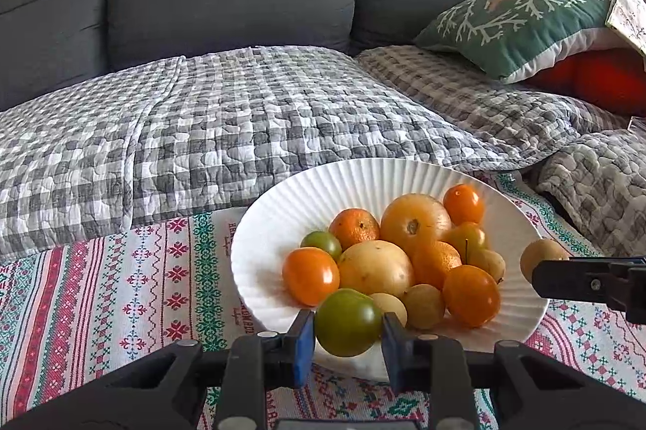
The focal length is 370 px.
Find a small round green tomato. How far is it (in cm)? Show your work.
Position in the image: (348, 321)
Edges: (322, 346), (372, 300)
Span in the image = sqrt((372 - 322)^2 + (346 - 300)^2) = 68 px
True span ≈ 2.8 cm
Depth = focal length * true span / span in the image = 370 * 2.8 / 68 = 15.2 cm
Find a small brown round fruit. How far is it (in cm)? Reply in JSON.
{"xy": [541, 249], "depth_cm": 17.2}
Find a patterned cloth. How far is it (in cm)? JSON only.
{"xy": [50, 321], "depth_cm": 21.1}
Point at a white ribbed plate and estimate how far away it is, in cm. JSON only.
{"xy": [298, 207], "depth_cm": 28.3}
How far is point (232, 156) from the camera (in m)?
0.319
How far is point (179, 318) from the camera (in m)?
0.225
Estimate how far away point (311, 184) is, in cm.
30.0
